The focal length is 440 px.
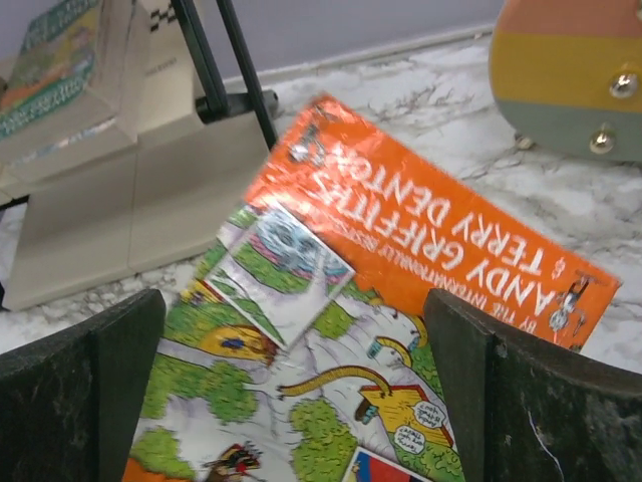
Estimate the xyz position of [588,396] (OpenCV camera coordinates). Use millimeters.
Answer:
(39, 23, 64)

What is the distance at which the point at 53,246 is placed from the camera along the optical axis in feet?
2.218

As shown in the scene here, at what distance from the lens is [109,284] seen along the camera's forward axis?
0.637 metres

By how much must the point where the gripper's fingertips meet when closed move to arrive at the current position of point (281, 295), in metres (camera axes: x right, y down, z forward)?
(-0.004, 0.000, 0.002)

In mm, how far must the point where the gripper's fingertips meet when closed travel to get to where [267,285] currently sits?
10

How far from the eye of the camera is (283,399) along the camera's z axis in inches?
5.98

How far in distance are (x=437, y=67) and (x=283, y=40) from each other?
0.815 feet

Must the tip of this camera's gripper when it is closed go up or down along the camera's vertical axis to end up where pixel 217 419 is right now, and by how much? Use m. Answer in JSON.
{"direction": "down", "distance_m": 0.043}

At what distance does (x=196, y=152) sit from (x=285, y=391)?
58.0 cm

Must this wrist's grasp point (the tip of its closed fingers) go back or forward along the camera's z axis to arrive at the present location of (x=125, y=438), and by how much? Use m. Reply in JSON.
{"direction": "back", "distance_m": 0.033}

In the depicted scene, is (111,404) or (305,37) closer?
(111,404)

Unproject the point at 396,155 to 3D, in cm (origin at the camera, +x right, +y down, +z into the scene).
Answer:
(2.6, -2.9, 14.9)

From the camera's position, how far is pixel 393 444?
0.502 ft

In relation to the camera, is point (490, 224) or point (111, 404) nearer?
point (111, 404)

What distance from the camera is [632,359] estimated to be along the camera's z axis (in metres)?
0.400

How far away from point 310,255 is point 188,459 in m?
0.083

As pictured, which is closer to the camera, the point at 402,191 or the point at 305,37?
the point at 402,191

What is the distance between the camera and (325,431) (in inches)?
6.00

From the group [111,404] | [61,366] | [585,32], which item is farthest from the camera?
[585,32]

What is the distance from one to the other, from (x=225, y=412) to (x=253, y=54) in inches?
26.58

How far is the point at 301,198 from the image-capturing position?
0.151 meters

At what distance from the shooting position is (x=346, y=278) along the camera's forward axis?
150mm

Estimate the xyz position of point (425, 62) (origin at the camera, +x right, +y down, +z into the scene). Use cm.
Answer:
(15.5, -26.3, 64.5)

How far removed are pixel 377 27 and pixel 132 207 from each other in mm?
465

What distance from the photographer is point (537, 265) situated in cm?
15.0

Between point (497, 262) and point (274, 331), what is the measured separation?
80mm

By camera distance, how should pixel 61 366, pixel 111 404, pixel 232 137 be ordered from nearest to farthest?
pixel 61 366, pixel 111 404, pixel 232 137
